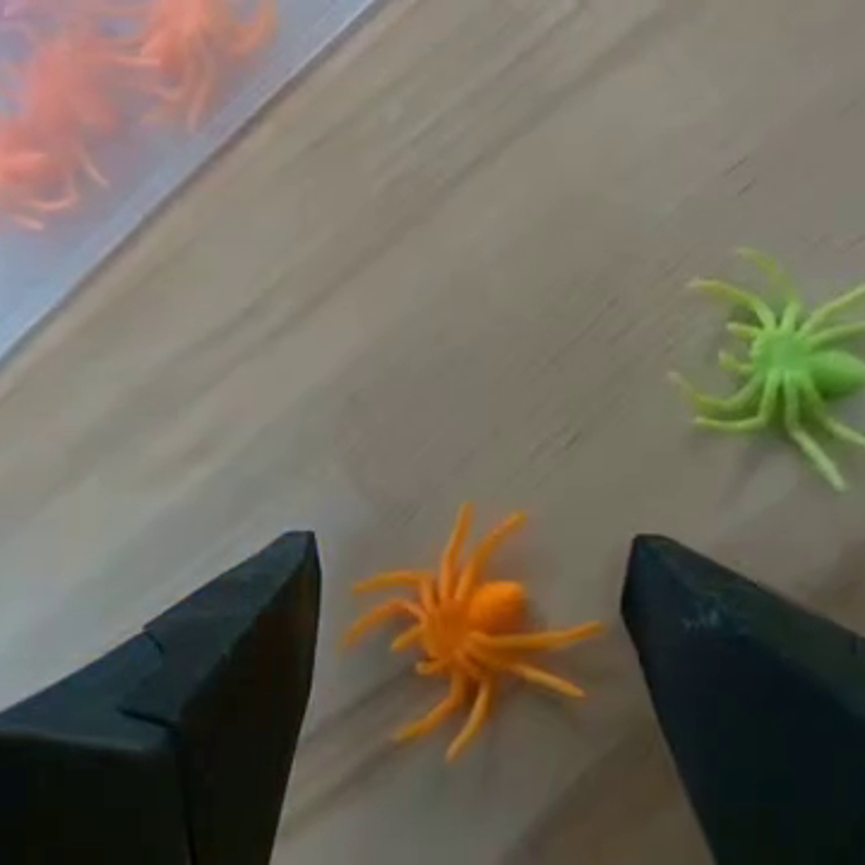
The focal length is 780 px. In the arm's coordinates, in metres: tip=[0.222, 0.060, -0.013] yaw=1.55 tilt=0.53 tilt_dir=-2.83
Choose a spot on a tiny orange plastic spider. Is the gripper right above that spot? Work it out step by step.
Tiny orange plastic spider: at (464, 628)
Spot straight below the gripper: (491, 575)
Gap right in the picture ≈ -0.004 m
Gap up in the picture ≈ -0.007 m
Picture right, in the arm's axes = (cos(yaw), sin(yaw)) = (cos(1.55), sin(1.55)) = (0.021, 1.000)
Picture up, in the arm's axes = (-sin(yaw), cos(yaw)) = (-1.000, 0.021)
Move = gap right × picture right + gap up × picture up = -0.004 × (0.021, 1.000) + (-0.007) × (-1.000, 0.021) = (0.007, -0.004) m
Target = tip + move = (0.222, 0.060) + (0.007, -0.004) = (0.229, 0.056) m
Length of the move = √(0.007² + (-0.004)²) = 0.008 m
Lined up (within 0.02 m)? 0.008 < 0.02, so yes
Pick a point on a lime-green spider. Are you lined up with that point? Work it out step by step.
Lime-green spider: at (796, 368)
Spot straight below the gripper: (491, 575)
Gap right in the picture ≈ 0.043 m
Gap up in the picture ≈ 0.028 m
Picture right, in the arm's axes = (cos(yaw), sin(yaw)) = (cos(1.55), sin(1.55)) = (0.021, 1.000)
Picture up, in the arm's axes = (-sin(yaw), cos(yaw)) = (-1.000, 0.021)
Move = gap right × picture right + gap up × picture up = 0.043 × (0.021, 1.000) + 0.028 × (-1.000, 0.021) = (-0.027, 0.044) m
Target = tip + move = (0.222, 0.060) + (-0.027, 0.044) = (0.195, 0.104) m
Length of the move = √((-0.027)² + 0.044²) = 0.052 m
Lined up (within 0.02 m)? 0.052 ≥ 0.02, so no
